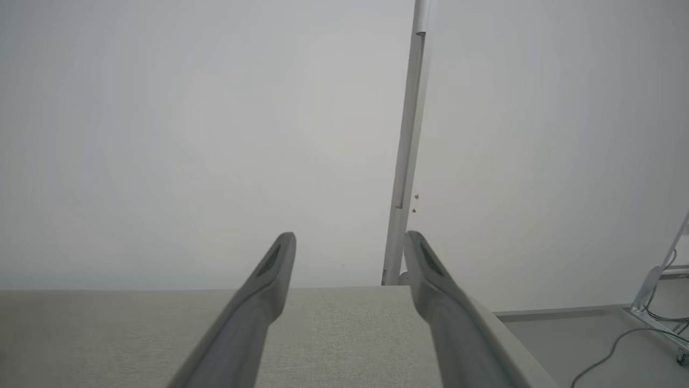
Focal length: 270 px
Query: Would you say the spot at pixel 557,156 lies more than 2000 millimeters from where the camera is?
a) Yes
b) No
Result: b
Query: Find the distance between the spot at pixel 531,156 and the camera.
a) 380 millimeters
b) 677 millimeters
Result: b
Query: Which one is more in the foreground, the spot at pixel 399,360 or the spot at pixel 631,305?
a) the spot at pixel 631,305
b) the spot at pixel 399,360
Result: b
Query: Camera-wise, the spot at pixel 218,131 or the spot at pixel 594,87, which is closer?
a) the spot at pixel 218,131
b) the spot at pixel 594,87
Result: a
